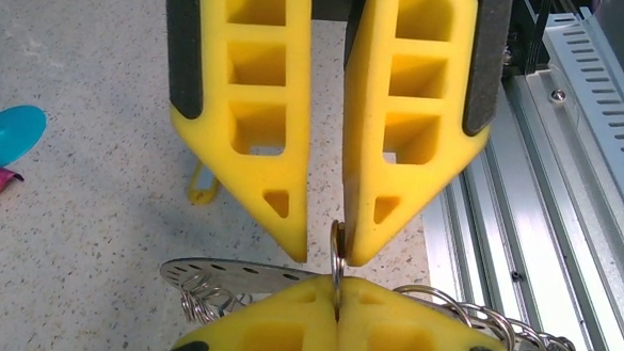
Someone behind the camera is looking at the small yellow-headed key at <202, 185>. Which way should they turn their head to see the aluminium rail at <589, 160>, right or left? right
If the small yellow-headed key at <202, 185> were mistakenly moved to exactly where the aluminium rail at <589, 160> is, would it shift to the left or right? right
